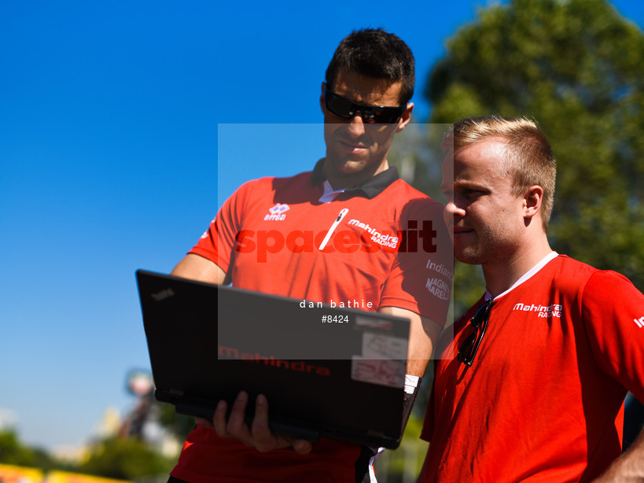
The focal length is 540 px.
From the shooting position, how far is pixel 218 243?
8.70ft

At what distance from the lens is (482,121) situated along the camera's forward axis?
2.52 meters

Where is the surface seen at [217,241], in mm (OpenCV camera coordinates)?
(-516, 2, 2663)

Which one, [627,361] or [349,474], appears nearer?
[627,361]

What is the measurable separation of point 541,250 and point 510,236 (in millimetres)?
176

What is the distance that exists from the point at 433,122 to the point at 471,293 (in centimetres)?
437

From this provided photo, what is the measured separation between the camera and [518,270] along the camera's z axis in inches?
92.4

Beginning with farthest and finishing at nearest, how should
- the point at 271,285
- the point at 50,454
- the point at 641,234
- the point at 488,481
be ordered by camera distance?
the point at 50,454 → the point at 641,234 → the point at 271,285 → the point at 488,481

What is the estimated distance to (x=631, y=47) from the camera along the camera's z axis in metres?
13.0

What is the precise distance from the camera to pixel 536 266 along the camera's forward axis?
231 centimetres

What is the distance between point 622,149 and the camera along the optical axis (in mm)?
12386

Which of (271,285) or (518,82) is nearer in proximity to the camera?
(271,285)

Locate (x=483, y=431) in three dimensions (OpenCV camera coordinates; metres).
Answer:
(0.61, 0.72, 2.01)

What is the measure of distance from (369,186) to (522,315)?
2.94 feet

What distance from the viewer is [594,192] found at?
39.4 feet

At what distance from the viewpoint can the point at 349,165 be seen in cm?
253

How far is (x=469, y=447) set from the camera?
204 cm

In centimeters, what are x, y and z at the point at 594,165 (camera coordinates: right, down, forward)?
(610, -170, 1184)

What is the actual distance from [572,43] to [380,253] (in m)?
13.8

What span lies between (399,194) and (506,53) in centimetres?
1320

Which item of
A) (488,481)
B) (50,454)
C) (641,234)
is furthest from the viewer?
(50,454)

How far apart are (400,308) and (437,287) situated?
0.71 feet

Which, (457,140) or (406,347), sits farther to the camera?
(457,140)
